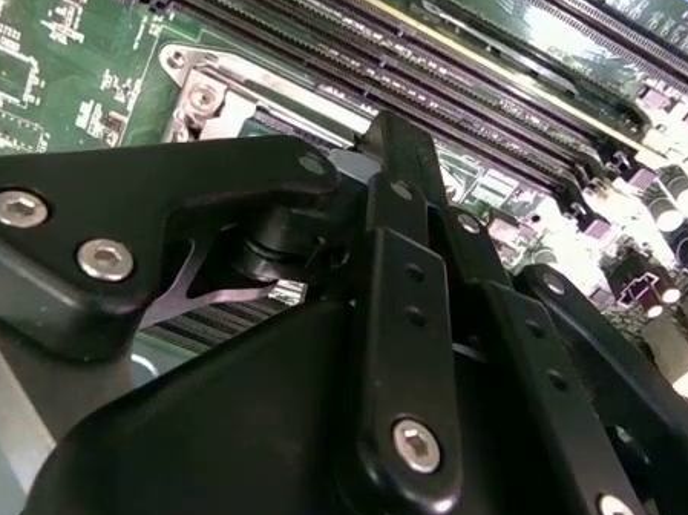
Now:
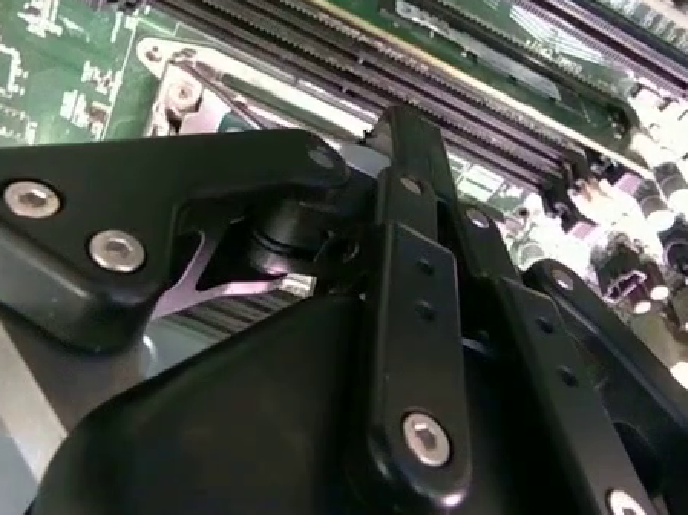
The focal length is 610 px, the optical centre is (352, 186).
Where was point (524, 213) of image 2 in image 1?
[537, 219]
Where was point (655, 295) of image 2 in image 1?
[666, 297]
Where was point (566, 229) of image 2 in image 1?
[582, 228]
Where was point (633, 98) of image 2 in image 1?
[641, 100]
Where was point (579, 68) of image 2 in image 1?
[590, 70]
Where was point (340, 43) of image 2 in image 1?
[363, 47]
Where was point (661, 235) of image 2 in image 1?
[670, 236]
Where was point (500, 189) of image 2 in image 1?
[513, 194]
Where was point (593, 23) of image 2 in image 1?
[606, 22]
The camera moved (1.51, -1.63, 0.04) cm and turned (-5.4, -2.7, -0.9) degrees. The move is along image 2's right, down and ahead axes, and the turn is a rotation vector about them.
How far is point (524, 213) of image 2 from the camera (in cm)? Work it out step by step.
Same point in image 1: (537, 219)
Lens distortion: small
Corrected for the turn = (537, 219) rotated by (5.4, 2.7, 0.9) degrees = (569, 165)
Parallax in y = 165 − 213 = -48 px
Pixels from centre = 165 − 186 = -21 px
Depth = (focal length × move down − pixels from centre × move ahead) / parallax = (610 × (-1.63) − (-21) × 0.04) / (-48) = (-994.3 − (-0.84)) / (-48) = -993.46 / (-48) = 20.7 cm
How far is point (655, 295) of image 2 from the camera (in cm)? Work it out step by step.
Same point in image 1: (666, 297)
Lens distortion: small
Corrected for the turn = (666, 297) rotated by (5.4, 2.7, 0.9) degrees = (697, 246)
Parallax in y = 246 − 295 = -49 px
Pixels from centre = 246 − 186 = 60 px
Depth = (focal length × move down − pixels from centre × move ahead) / parallax = (610 × (-1.63) − 60 × 0.04) / (-49) = (-994.3 − 2.4) / (-49) = -996.7 / (-49) = 20.3 cm
